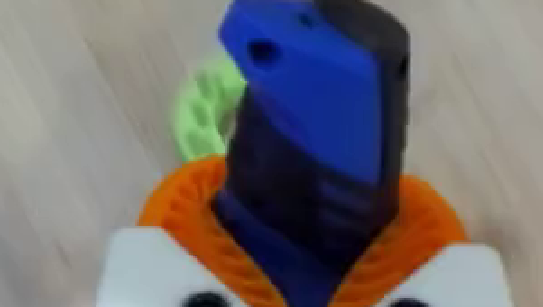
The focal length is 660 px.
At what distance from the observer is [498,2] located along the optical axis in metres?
0.431

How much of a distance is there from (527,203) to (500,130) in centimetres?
4.9

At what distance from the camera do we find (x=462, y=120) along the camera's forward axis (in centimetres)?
42.3

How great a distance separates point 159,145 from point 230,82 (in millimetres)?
61

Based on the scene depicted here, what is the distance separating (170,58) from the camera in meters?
0.424

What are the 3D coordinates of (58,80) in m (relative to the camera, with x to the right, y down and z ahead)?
(-0.135, -0.047, 0.421)

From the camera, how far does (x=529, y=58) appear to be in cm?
42.7

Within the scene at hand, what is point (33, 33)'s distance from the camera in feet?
1.393

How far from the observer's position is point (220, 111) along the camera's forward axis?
402 millimetres

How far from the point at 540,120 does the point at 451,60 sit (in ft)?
0.227

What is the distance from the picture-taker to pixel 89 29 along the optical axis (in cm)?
42.5

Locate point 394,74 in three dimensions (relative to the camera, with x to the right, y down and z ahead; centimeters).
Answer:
(3.0, -1.9, 16.1)

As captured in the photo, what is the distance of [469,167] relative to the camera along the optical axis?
420 mm

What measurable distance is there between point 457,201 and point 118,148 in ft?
0.713

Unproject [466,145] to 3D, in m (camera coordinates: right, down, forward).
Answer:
(0.125, -0.005, 0.421)

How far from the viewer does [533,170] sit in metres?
0.421
